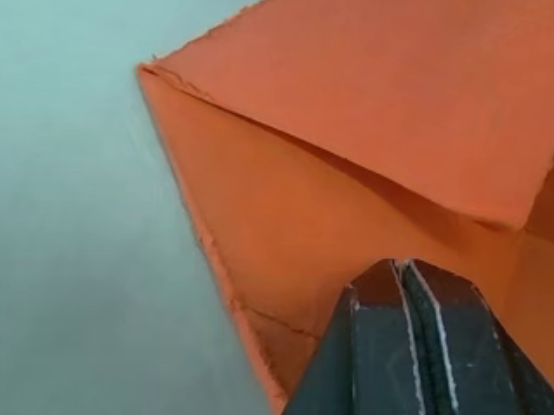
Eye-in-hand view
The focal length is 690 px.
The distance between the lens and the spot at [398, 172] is 11.0 cm.
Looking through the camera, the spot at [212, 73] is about 11.8 cm away.
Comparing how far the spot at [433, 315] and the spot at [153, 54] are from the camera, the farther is the spot at [153, 54].
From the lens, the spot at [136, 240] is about 10.9 cm away.
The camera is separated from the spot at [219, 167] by 11.1 cm.
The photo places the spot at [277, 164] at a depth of 11.1 cm.
